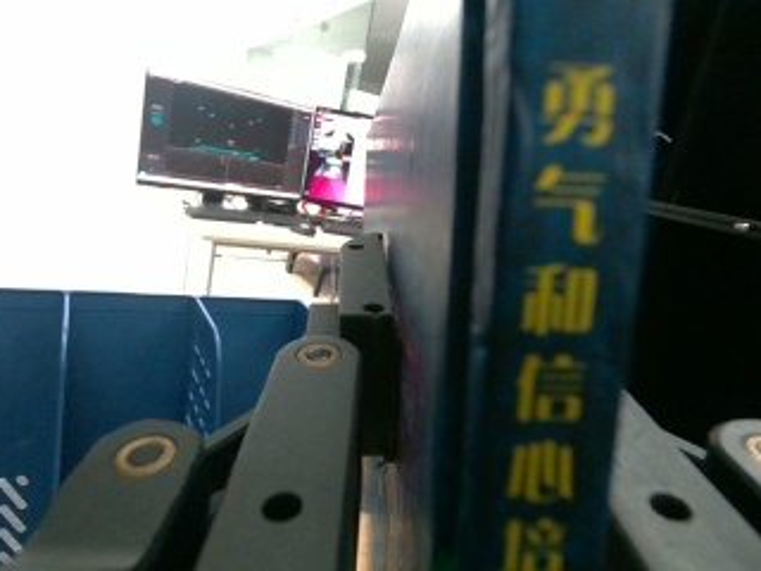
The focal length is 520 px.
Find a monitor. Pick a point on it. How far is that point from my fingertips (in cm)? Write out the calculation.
Where the fingertips would meet: pixel (418, 294), depth ~ 11.2 cm
Monitor: pixel (224, 143), depth ~ 173.2 cm
Forward = object depth - fingertip depth = 173.2 - 11.2 = 162.0 cm
Right of the fingertips ~ -50.8 cm
Down from the fingertips ~ -47.9 cm
Total distance = sqrt(forward**2 + right**2 + down**2) = sqrt(162.0**2 + (-50.8)**2 + (-47.9)**2) = 176.4 cm
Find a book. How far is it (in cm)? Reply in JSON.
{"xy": [512, 160], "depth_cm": 4.7}
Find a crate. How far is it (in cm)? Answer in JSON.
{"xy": [15, 372], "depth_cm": 33.2}
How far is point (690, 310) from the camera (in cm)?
140.4
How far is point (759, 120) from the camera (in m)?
1.268
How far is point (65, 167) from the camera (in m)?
1.475
